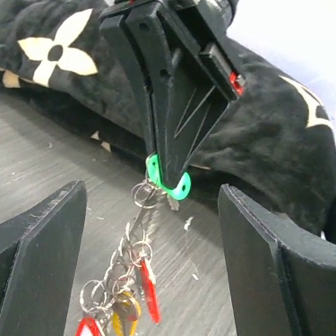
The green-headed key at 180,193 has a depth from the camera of 27 cm.
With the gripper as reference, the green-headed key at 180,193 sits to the right.
